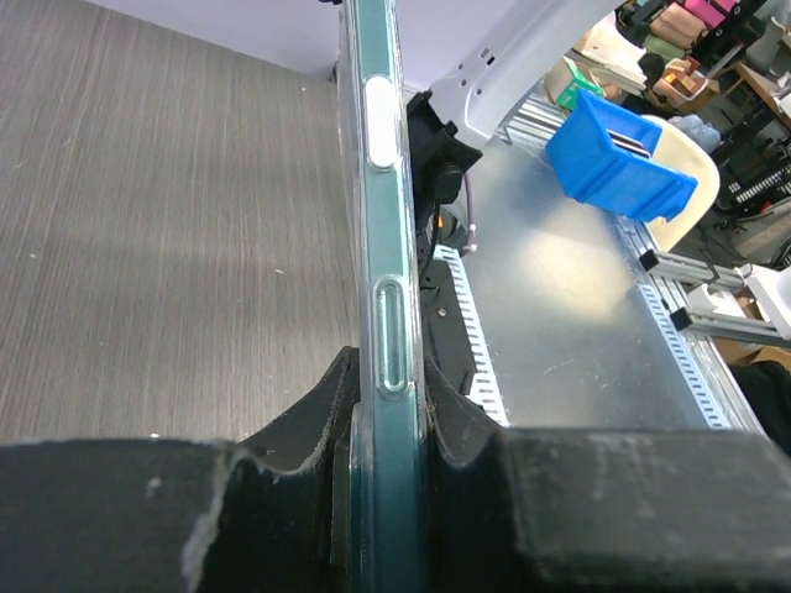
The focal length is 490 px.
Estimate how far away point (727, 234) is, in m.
3.369
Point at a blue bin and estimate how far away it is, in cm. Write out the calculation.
Pixel: (600, 173)
Endpoints: (557, 132), (688, 198)
Apparent size = sqrt((688 - 557)^2 + (198 - 132)^2) = 147 px
Real size ≈ 24.8 cm
Depth = focal length * real size / apparent size = 490 * 24.8 / 147 = 82.7 cm
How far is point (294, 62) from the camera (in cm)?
66.5
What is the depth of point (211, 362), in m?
0.385
